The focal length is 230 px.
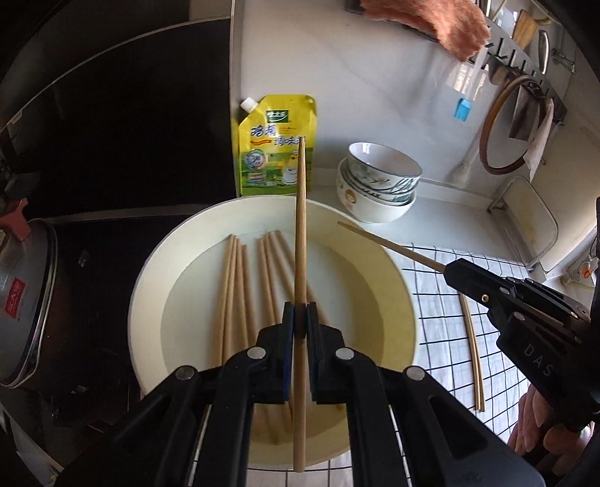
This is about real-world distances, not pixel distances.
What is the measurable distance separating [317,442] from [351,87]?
45.8cm

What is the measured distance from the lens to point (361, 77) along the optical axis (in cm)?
27.1

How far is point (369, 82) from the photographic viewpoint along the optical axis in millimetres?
278

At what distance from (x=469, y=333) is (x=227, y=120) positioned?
47.2 cm

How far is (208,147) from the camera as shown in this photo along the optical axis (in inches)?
10.74

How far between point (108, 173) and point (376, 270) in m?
0.44

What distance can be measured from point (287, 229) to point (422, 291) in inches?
8.90

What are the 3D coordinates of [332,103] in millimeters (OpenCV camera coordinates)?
(53, -235, 308)

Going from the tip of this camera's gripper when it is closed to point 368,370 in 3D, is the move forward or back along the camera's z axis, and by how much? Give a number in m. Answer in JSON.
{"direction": "back", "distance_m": 0.062}

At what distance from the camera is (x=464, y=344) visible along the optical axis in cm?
27.1

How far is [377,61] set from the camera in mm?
246

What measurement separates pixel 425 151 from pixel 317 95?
0.25m

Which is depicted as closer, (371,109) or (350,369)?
(350,369)

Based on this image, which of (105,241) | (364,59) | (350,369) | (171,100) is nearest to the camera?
(350,369)

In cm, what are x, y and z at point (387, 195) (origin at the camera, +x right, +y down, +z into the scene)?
(12.3, -7.8, 30.1)

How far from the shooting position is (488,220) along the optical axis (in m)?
0.47

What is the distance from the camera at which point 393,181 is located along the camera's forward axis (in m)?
0.28

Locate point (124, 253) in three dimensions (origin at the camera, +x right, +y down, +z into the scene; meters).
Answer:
(-0.280, 0.003, 0.291)

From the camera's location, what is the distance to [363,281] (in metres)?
0.29

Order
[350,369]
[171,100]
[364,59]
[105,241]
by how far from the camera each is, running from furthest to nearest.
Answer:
[105,241]
[364,59]
[171,100]
[350,369]

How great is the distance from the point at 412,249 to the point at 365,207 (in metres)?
0.11

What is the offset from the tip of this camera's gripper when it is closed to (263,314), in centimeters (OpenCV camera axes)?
(-4.0, 3.6, 11.8)

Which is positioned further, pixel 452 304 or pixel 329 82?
pixel 452 304

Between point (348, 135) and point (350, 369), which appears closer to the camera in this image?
point (350, 369)

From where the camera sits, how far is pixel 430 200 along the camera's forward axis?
46.8 centimetres

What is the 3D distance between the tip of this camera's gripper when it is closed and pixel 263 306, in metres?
0.13

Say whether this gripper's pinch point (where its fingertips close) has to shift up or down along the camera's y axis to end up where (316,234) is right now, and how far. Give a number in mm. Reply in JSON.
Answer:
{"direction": "up", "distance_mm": 57}
